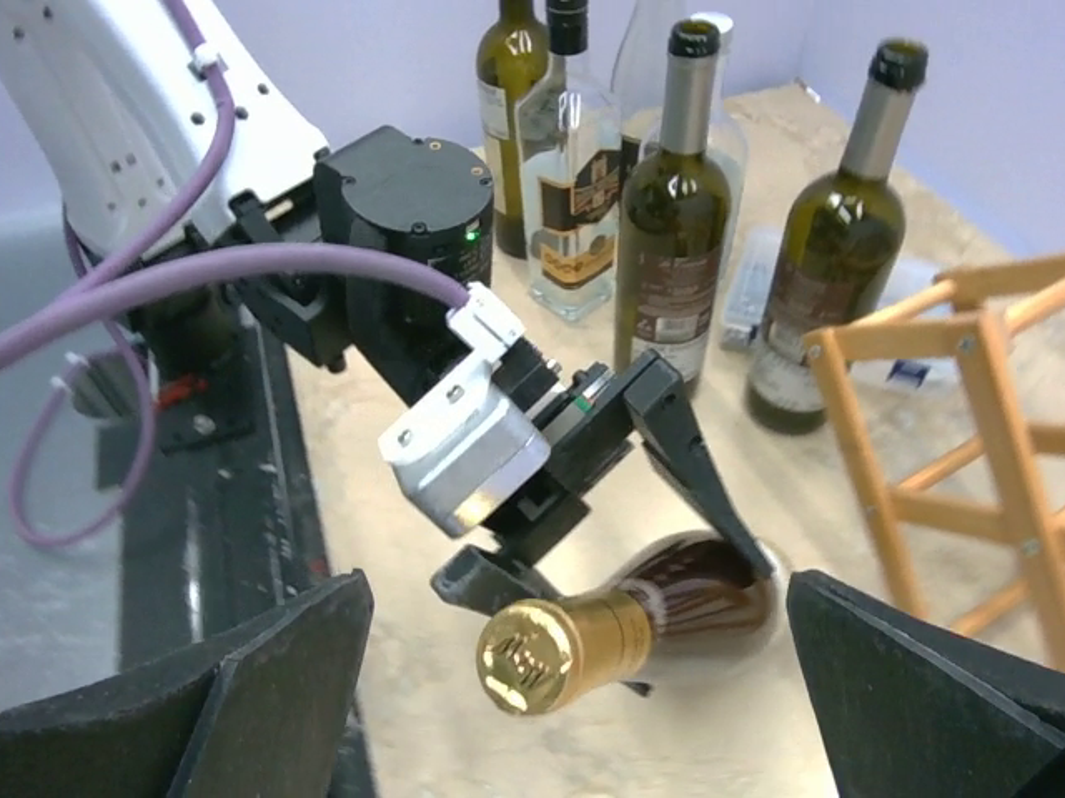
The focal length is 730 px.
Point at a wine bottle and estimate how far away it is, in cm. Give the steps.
Location: (678, 187)
Opposite edges: (622, 194), (727, 210)
Span in the image = sqrt((727 - 622)**2 + (210 - 194)**2) = 106 px
Real span ~ 6.9 cm
Distance from the camera = focal length * real span / span in the image = 730 * 6.9 / 106 = 47.5 cm
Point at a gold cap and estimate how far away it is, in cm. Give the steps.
Location: (554, 649)
Opposite edges: (560, 604), (569, 701)
Span in the image = sqrt((569 - 560)**2 + (701 - 604)**2) = 97 px
Real span ~ 2.4 cm
Distance from the camera = focal length * real span / span in the image = 730 * 2.4 / 97 = 18.1 cm
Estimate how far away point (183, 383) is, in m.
0.591
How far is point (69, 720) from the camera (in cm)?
6.4
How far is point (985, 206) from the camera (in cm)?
76.1
